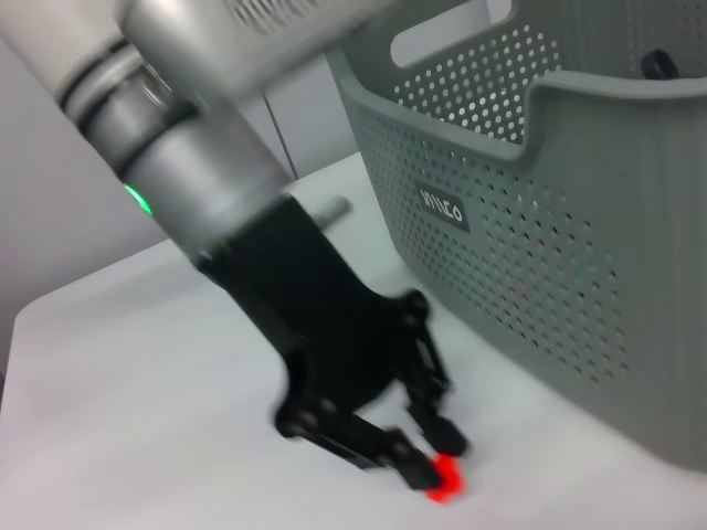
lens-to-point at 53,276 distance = 0.722 m
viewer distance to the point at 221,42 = 0.235 m
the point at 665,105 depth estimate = 0.200 m
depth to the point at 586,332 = 0.306 m
